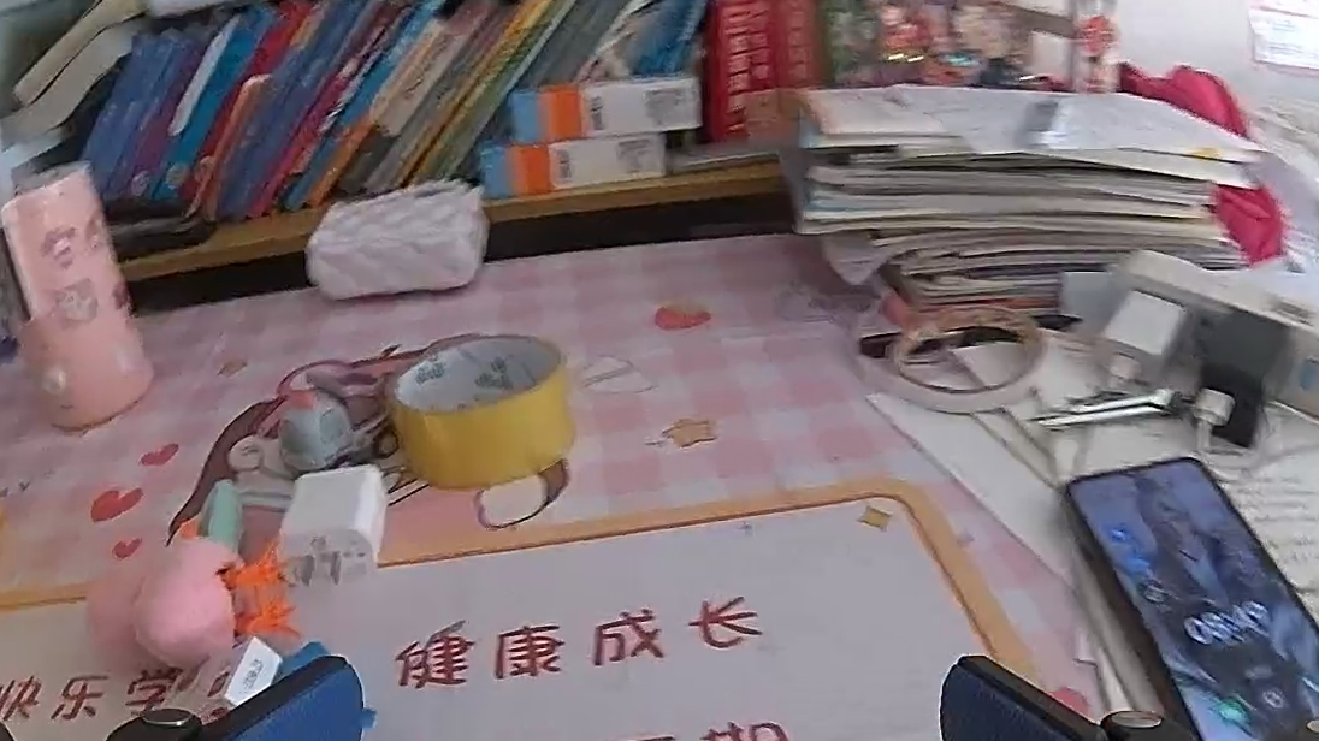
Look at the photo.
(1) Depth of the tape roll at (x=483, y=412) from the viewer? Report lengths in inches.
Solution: 16.0 inches
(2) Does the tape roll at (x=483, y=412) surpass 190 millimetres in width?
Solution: no
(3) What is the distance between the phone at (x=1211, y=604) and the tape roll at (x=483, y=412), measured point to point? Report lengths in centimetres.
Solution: 32.1 centimetres
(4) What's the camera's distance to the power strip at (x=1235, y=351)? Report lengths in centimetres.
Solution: 37.9 centimetres
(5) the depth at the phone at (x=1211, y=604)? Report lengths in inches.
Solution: 11.4 inches
